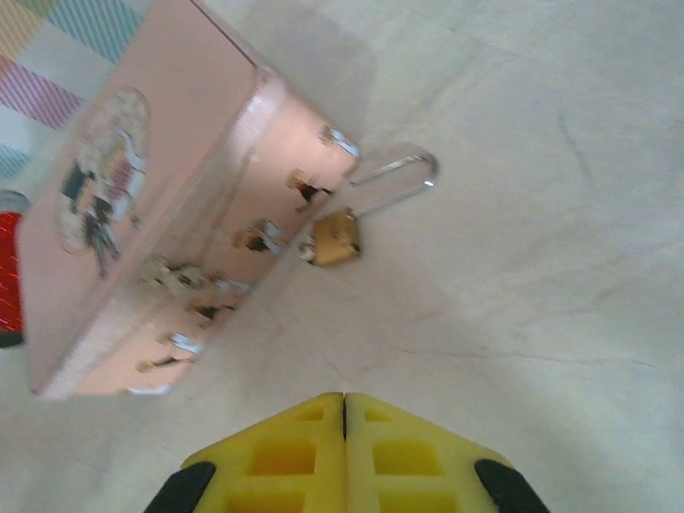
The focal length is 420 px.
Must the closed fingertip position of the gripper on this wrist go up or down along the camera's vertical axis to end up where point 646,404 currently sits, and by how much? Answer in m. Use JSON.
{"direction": "down", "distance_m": 0.018}

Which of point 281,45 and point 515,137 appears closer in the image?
point 515,137

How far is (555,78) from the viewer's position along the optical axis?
0.20 metres

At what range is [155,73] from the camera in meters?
0.27

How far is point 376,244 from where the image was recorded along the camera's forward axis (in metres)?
0.24

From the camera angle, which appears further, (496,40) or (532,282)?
(496,40)

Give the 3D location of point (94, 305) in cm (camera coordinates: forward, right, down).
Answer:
(23.7, -13.8, 2.7)

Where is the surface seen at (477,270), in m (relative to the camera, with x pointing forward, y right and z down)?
(0.200, 0.067, 0.006)

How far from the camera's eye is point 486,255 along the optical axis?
199mm

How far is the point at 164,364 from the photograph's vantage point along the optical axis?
29.2 cm

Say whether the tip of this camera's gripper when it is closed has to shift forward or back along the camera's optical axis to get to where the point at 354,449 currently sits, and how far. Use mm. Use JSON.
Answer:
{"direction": "back", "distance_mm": 25}

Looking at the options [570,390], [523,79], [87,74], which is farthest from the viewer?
[87,74]

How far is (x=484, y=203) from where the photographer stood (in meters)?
0.21

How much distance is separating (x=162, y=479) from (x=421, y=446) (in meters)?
0.29

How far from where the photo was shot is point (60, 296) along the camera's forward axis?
0.27 metres

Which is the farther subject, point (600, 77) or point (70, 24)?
point (70, 24)

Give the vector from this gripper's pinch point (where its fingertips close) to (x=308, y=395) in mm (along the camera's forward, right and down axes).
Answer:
(147, -18, 44)

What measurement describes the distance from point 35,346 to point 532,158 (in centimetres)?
31.6

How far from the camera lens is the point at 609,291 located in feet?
0.55

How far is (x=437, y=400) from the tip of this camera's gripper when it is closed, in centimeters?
11.8

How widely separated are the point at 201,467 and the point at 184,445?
0.26 m

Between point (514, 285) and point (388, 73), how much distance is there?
157 mm

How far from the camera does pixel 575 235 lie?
0.18 meters

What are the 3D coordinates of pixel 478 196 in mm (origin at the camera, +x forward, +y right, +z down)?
(209, 71, -31)

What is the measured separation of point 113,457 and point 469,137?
357 millimetres

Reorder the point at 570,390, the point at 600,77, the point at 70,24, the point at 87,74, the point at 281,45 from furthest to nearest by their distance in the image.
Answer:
the point at 87,74 → the point at 70,24 → the point at 281,45 → the point at 600,77 → the point at 570,390

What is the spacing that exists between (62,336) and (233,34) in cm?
20.3
